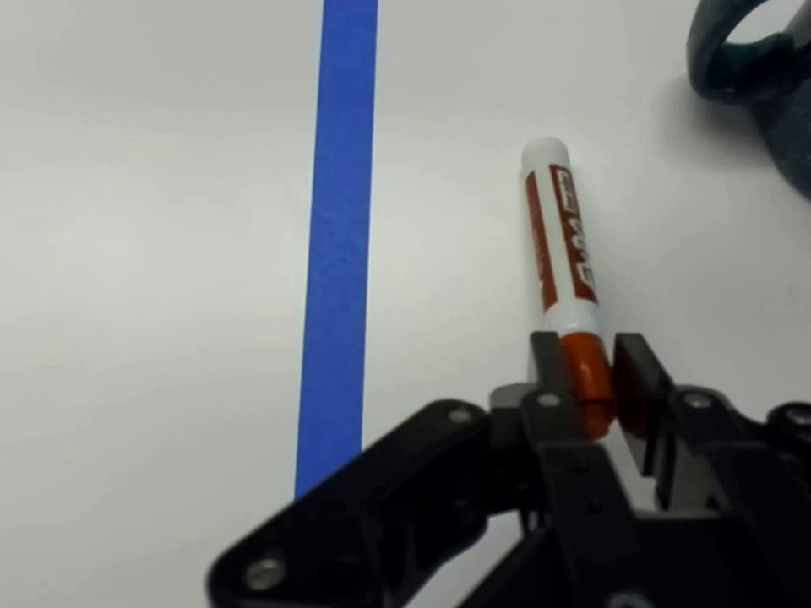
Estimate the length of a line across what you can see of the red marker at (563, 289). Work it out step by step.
Actual span ≈ 1.6 cm
Endpoints: (540, 294), (593, 284)
Apparent span = sqrt((593 - 540)^2 + (294 - 284)^2) = 54 px
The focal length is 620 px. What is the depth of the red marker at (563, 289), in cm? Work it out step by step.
Distance from the camera = focal length * actual span / apparent span = 620 * 1.6 / 54 = 18.4 cm
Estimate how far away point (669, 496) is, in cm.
12.6
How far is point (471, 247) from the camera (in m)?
0.243
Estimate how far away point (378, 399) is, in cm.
23.2
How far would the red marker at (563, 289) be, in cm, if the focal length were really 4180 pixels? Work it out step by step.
Distance from the camera = focal length * actual span / apparent span = 4180 * 1.6 / 54 = 123.9 cm
